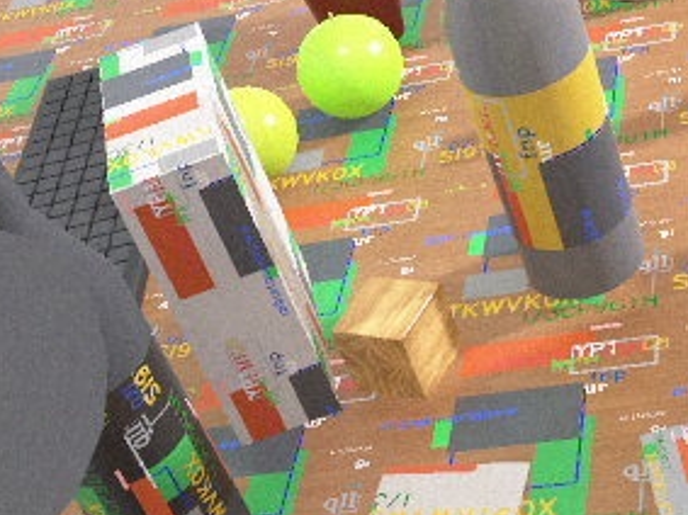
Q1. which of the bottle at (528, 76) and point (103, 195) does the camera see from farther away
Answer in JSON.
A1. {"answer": "point (103, 195)"}

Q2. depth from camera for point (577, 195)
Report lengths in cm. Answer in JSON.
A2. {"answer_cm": 93.6}

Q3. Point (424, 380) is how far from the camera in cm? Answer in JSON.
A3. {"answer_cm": 95.2}

